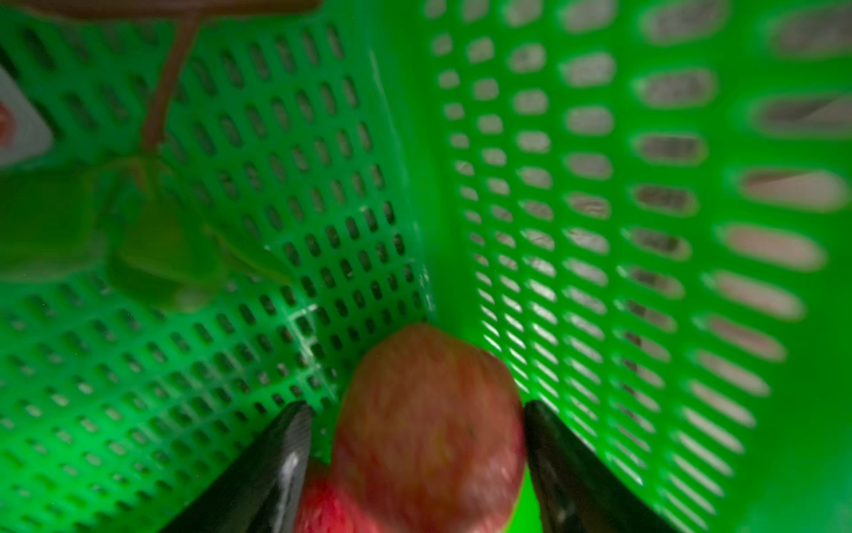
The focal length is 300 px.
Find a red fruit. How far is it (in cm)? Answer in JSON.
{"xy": [430, 450], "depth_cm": 7.8}
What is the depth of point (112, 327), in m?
0.088
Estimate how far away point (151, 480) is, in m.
0.109
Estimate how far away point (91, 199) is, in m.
0.073
